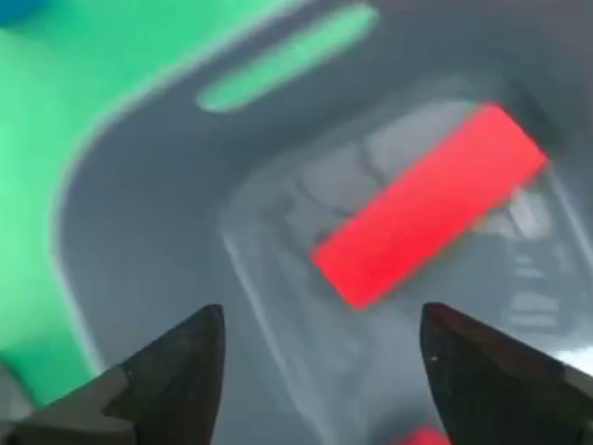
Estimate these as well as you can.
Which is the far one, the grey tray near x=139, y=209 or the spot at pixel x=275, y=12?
the grey tray near x=139, y=209
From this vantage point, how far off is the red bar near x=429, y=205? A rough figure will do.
approx. 15 cm
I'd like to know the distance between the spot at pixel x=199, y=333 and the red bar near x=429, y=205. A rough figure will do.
approx. 9 cm
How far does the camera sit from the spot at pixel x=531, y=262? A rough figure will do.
approx. 16 cm
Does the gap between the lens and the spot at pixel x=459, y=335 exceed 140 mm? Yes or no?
no
